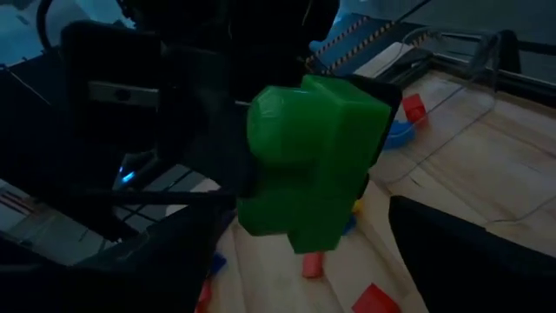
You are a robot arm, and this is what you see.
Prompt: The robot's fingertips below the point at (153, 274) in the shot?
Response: No.

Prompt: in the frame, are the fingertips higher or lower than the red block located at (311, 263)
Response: Higher.

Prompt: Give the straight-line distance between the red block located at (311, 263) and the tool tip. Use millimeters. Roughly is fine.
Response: 328 mm.

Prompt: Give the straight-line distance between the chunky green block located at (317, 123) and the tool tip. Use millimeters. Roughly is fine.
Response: 36 mm.

